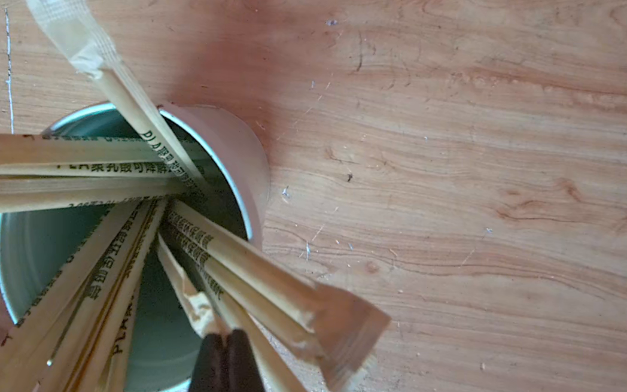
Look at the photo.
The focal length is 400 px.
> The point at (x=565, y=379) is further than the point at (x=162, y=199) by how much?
0.148 m
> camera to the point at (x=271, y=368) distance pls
0.119 m
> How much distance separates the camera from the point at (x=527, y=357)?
0.339 m
